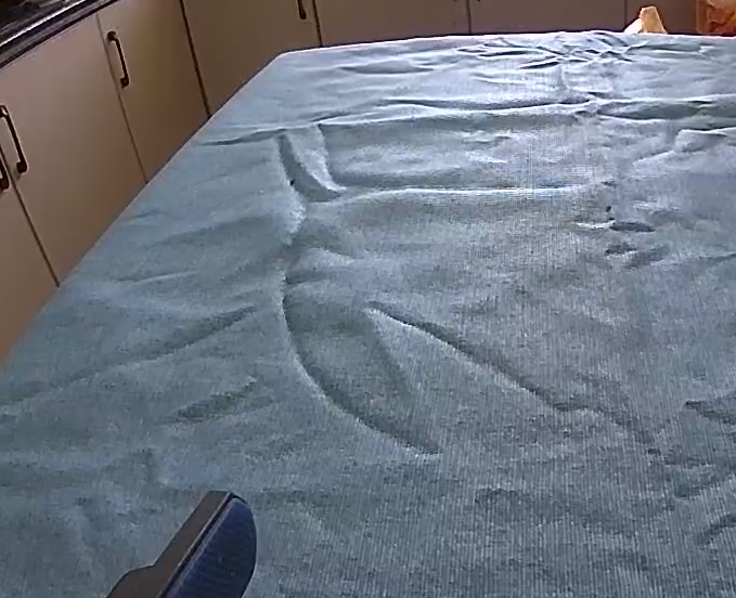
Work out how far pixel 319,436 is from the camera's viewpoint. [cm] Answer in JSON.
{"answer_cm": 24}
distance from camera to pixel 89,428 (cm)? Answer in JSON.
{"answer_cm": 26}
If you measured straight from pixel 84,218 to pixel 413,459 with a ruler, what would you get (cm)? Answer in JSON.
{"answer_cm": 121}
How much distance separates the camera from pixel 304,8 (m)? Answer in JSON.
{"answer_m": 1.52}
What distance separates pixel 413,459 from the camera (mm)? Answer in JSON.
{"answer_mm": 224}
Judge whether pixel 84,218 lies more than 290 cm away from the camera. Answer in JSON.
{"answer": false}
